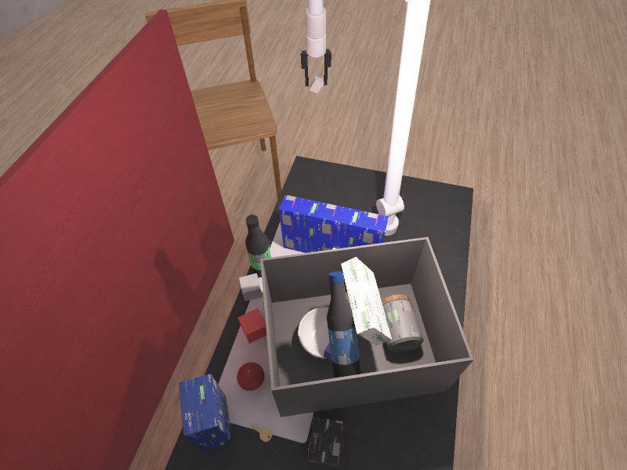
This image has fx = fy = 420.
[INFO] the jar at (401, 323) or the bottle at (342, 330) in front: the bottle
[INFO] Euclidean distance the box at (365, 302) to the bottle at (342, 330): 75 mm
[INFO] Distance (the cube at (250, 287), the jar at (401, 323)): 404 mm
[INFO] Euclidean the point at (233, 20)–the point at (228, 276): 1139 mm
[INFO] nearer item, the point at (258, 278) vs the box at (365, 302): the box at (365, 302)
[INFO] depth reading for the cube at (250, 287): 1128 mm
